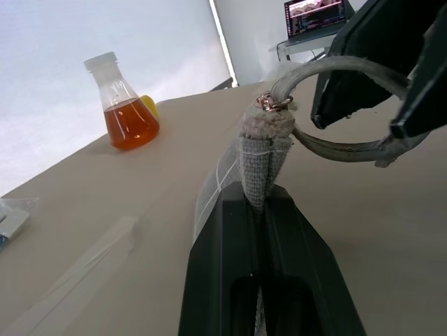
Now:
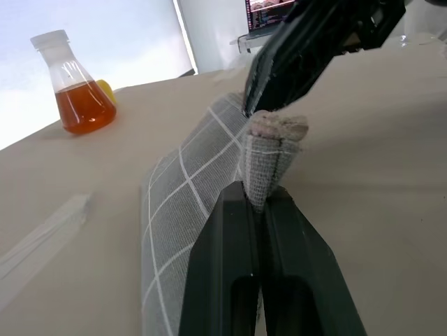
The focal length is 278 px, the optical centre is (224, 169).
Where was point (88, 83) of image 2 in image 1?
[133, 101]
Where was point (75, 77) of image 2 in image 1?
[122, 95]
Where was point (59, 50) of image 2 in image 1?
[109, 71]
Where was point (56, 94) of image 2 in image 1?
[105, 112]
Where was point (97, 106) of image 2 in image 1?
[142, 123]
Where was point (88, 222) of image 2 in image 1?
[136, 246]
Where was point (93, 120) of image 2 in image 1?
[138, 136]
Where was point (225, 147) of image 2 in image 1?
hidden
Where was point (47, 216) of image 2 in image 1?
[98, 237]
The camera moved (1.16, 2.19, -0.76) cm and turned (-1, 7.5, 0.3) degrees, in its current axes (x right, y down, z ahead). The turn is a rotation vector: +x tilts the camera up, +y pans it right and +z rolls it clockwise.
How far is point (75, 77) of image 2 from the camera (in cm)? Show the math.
In image 1: (122, 95)
Lens distortion: small
Without the rotation = (122, 95) rotated by (1, -7.5, -0.3) degrees = (77, 86)
Disparity in y = 86 − 77 = 9 px, too small to triangulate
Depth by eye ≈ 51.8 cm
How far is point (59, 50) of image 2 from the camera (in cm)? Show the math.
In image 1: (109, 71)
Lens distortion: small
Without the rotation = (109, 71) rotated by (1, -7.5, -0.3) degrees = (62, 59)
Disparity in y = 59 − 50 = 9 px, too small to triangulate
Depth by eye ≈ 49.3 cm
